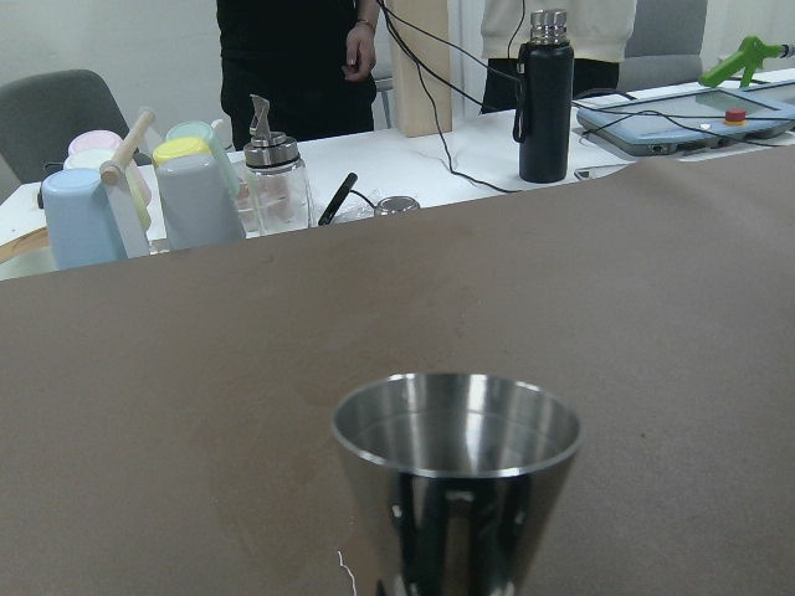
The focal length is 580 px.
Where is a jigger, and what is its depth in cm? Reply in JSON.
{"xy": [456, 460], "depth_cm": 19.6}
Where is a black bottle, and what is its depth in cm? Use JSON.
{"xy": [542, 124], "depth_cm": 80.9}
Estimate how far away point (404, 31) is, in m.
1.015
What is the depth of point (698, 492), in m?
0.248
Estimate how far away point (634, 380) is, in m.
0.313
